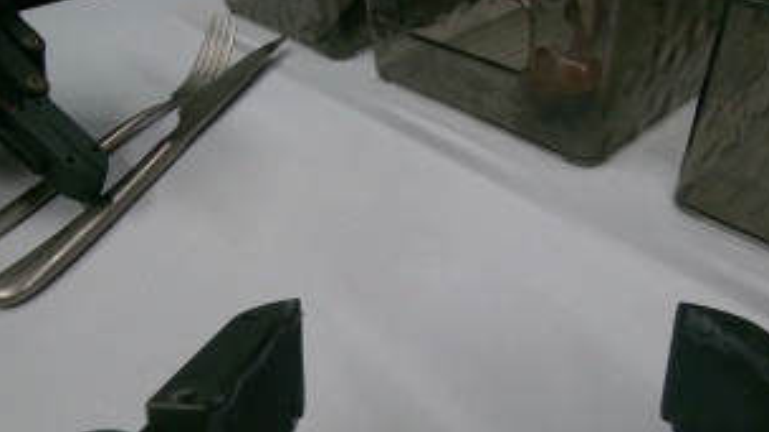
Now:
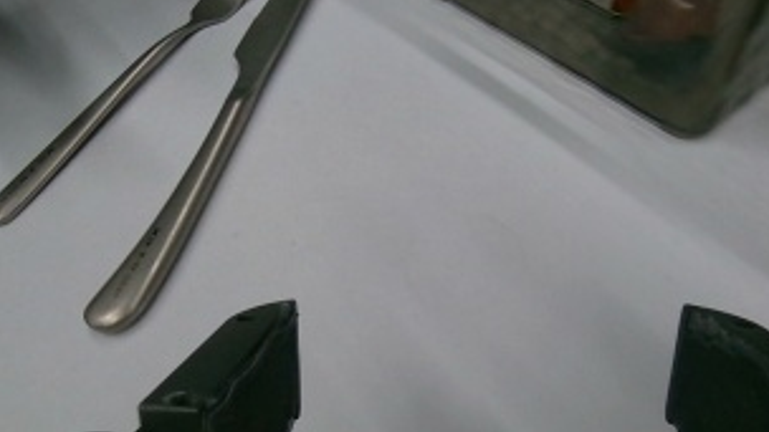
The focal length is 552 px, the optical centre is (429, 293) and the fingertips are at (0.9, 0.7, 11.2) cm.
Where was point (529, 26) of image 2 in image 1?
[456, 93]
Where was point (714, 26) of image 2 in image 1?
[600, 78]
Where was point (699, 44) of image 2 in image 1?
[589, 93]
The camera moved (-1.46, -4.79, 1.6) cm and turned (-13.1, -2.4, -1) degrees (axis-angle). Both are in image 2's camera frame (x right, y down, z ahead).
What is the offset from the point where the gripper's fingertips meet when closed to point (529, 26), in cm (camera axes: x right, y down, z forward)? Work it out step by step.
In image 1: (456, 93)
Lens distortion: small
Without the rotation = (456, 93) rotated by (13.1, 2.4, 1) degrees = (489, -66)
Parallax in y = -66 - 26 = -92 px
Pixels from centre = -66 - 293 = -359 px
Depth = (focal length · move down - pixels from centre · move ahead) / parallax = (552 · (-4.79) - (-359) · 1.6) / (-92) = (-2644.08 - (-574.4)) / (-92) = -2069.68 / (-92) = 22.5 cm
Right of the camera = (x - centre x) · depth / focal length = (529 - 429) · 22.5 / 552 = 4.1 cm
Down from the camera = (y - centre y) · depth / focal length = (26 - 293) · 22.5 / 552 = -10.9 cm
Offset = (right, down, depth) - fingertips = (4.1, -10.9, 22.5) - (0.9, 0.7, 11.2) = (3.2, -11.6, 11.3) cm
Between the fingers? no
